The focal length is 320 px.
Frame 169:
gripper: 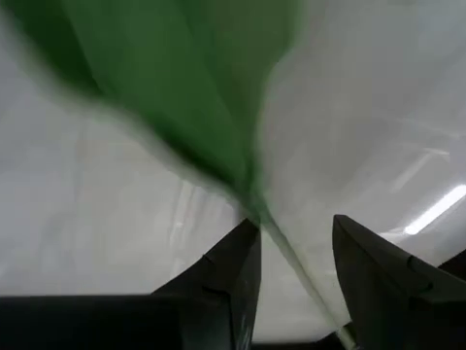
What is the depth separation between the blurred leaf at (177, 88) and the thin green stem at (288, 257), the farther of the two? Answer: about 0.073 m
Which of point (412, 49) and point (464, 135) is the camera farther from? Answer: point (464, 135)
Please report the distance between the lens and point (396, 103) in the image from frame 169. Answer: about 0.089 m
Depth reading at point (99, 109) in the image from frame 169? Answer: about 0.088 m
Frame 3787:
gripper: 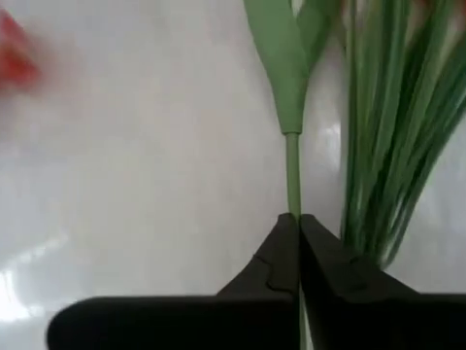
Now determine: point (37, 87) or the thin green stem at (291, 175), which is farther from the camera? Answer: point (37, 87)
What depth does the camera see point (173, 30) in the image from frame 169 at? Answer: about 0.074 m
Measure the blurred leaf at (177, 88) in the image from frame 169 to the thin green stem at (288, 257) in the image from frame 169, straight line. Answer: about 0.106 m
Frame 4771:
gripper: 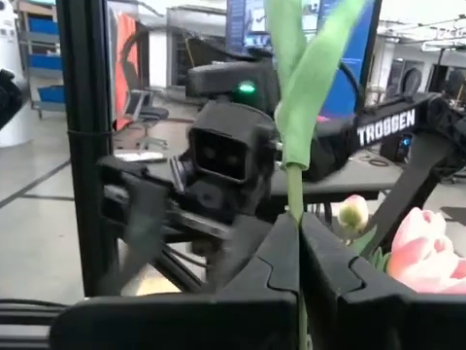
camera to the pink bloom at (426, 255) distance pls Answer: about 0.177 m
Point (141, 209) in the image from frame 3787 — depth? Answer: about 0.154 m
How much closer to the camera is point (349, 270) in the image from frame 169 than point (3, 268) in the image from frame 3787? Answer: 0.087 m
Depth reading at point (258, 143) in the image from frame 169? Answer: about 0.099 m
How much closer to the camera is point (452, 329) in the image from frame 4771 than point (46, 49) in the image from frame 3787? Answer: 0.146 m
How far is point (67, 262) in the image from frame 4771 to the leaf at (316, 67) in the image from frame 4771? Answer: about 2.207 m
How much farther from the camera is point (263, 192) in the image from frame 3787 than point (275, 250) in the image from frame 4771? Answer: 0.063 m
